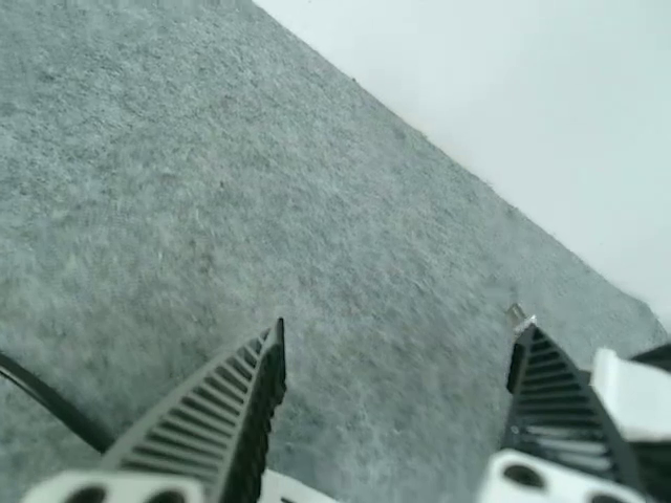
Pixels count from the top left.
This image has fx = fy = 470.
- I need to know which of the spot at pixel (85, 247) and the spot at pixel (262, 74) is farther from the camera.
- The spot at pixel (262, 74)
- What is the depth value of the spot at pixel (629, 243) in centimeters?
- 48.9 centimetres
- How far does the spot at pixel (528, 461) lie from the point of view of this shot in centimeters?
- 7.5 centimetres
